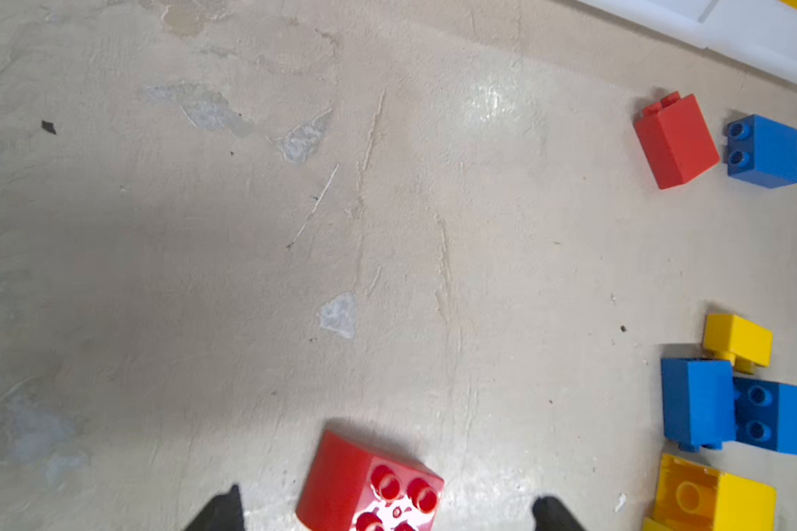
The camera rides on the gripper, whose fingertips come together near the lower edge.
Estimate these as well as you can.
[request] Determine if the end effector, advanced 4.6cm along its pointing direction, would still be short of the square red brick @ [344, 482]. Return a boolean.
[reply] true
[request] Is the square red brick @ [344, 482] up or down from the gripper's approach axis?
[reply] down
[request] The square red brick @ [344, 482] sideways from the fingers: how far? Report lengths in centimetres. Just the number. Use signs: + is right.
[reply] -1.5
